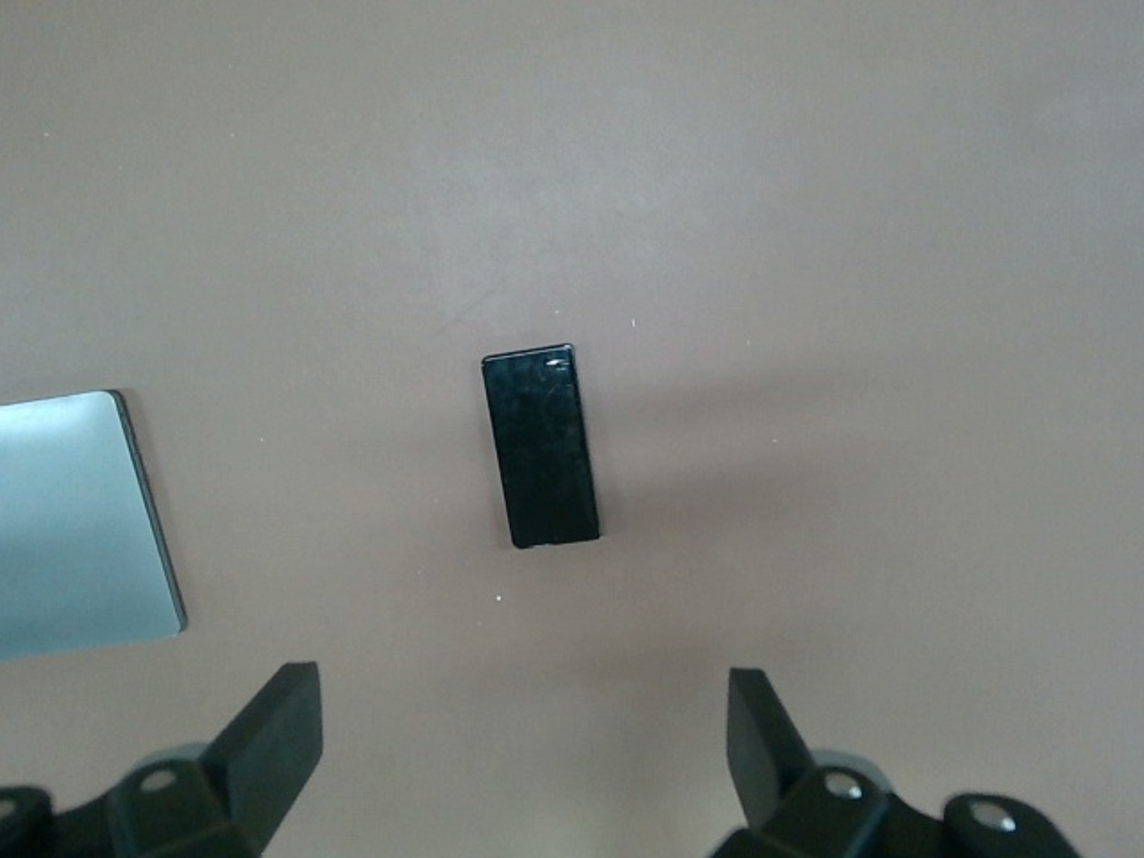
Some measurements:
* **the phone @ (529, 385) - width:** 6.9 centimeters
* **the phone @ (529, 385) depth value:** 53.7 centimeters
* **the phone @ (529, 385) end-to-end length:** 15.7 centimeters
